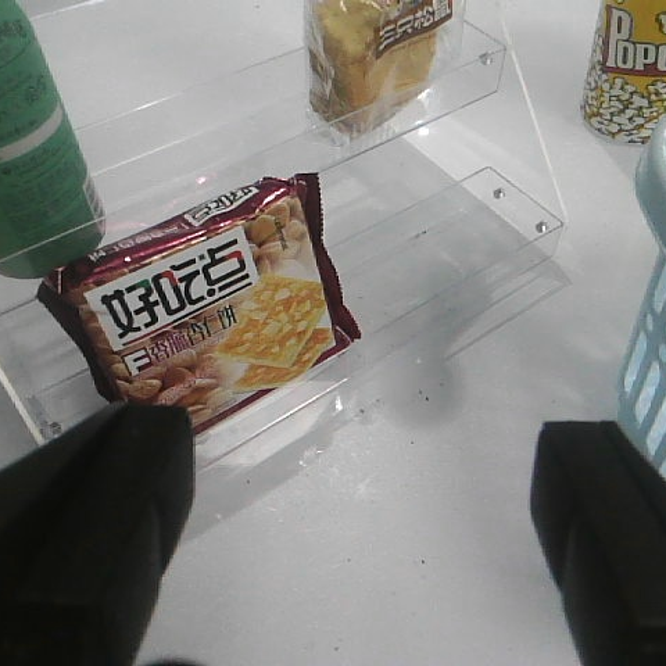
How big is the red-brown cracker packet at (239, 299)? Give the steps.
Actual size ≈ 13.7 cm
Endpoints: (89, 366), (329, 260)
Size in pixels = √((329 − 89)² + (366 − 260)²) = 262 px
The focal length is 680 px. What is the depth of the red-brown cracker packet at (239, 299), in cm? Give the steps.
Depth = focal length × actual size ÷ size in pixels = 680 × 13.7 ÷ 262 = 35.6 cm
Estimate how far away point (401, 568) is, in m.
0.355
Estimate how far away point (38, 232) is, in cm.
32.1
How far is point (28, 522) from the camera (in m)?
0.078
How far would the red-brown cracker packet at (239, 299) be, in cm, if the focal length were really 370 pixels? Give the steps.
Depth = focal length × actual size ÷ size in pixels = 370 × 13.7 ÷ 262 = 19.3 cm
